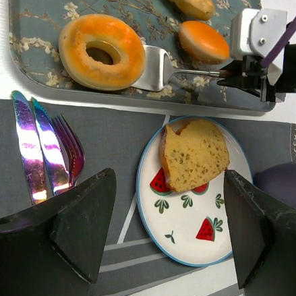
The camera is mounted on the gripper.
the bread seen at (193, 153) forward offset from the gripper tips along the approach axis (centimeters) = 13
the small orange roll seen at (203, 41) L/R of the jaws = right
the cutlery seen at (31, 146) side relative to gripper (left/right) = left
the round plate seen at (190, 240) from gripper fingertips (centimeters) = 24
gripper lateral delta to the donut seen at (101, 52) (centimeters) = 9 to the left
